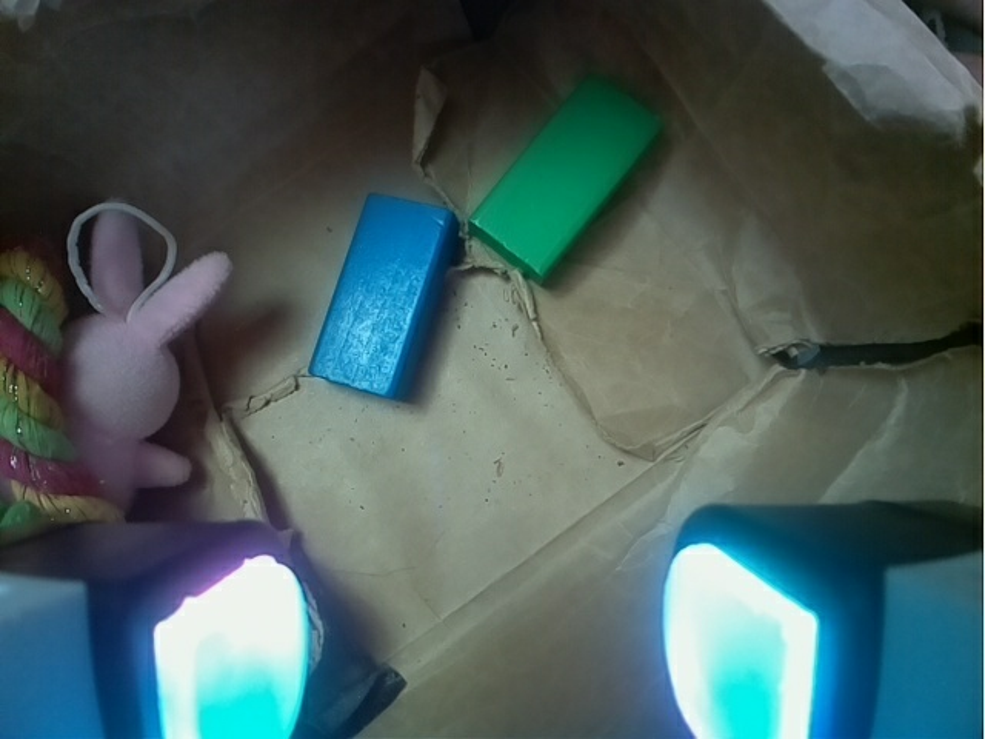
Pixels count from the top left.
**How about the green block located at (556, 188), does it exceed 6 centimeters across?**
no

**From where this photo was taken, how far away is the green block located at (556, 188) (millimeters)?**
158

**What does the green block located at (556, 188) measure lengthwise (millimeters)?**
65

